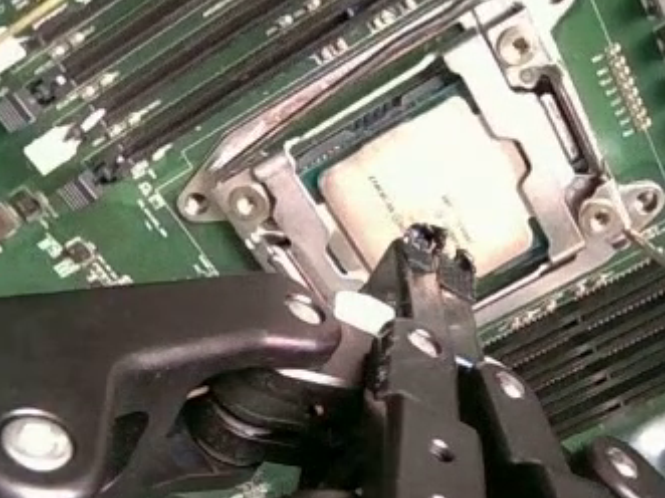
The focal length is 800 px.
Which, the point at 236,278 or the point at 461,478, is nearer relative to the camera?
the point at 461,478

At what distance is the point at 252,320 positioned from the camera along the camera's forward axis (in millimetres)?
105

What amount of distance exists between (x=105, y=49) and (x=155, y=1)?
1.5cm

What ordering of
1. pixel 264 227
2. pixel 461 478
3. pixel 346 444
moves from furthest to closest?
pixel 264 227, pixel 346 444, pixel 461 478

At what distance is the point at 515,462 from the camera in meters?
0.10

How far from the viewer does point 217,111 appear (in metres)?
0.18

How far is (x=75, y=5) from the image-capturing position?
174mm

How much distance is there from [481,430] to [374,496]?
3.7 centimetres

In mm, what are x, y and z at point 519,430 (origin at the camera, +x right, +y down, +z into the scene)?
(27, 26, 112)

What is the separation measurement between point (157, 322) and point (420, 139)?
0.331 ft

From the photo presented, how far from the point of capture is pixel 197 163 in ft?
0.63

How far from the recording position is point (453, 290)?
0.497 ft

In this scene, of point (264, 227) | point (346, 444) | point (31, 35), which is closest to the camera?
point (346, 444)

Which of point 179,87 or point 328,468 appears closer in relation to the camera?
point 328,468

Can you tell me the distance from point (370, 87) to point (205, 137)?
0.130ft

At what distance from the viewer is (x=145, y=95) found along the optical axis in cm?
18.1

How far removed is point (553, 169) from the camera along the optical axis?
184 mm

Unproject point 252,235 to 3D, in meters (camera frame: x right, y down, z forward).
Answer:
(-0.019, -0.003, 0.192)

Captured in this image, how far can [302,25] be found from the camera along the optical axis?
177 mm

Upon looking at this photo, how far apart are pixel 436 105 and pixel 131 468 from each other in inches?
4.42

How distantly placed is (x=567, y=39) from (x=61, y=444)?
0.15 meters

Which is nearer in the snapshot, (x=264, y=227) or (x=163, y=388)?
(x=163, y=388)

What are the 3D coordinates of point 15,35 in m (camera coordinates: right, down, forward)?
(-0.063, -0.042, 0.164)
